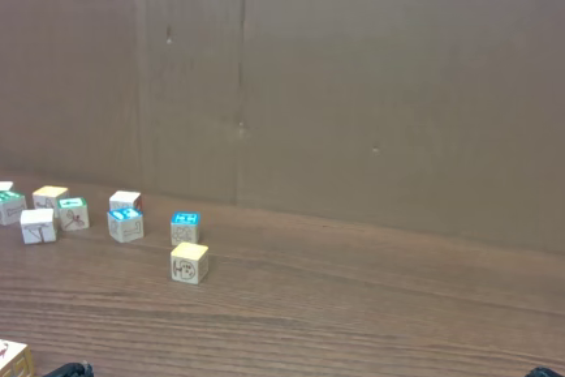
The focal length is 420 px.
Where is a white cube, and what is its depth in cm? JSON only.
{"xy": [38, 219], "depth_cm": 47.1}
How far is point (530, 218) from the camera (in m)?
0.600
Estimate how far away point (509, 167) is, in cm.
57.3
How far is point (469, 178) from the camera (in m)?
0.585
